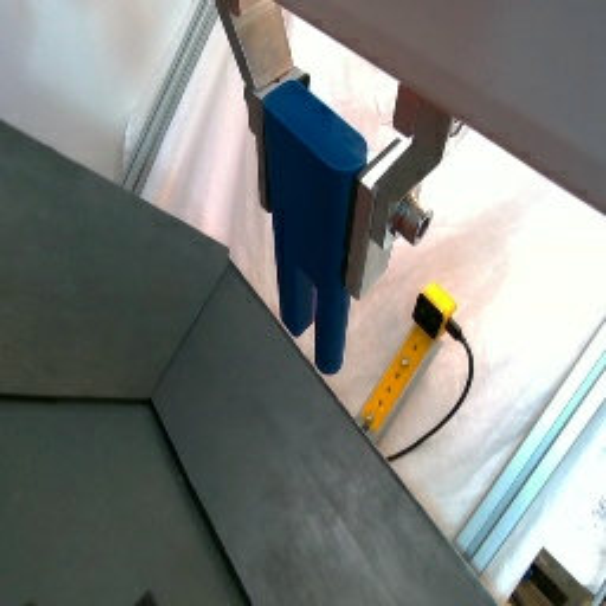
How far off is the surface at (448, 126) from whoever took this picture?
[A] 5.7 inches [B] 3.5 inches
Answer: [B]
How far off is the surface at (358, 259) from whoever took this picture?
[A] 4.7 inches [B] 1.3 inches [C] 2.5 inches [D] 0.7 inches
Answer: [A]
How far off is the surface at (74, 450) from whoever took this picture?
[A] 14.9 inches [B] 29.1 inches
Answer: [A]
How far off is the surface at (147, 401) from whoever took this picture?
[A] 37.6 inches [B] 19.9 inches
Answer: [B]
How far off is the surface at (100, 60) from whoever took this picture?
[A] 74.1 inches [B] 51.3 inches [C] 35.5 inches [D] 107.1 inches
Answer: [C]
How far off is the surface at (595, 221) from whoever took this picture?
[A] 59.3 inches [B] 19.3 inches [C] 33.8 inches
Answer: [B]
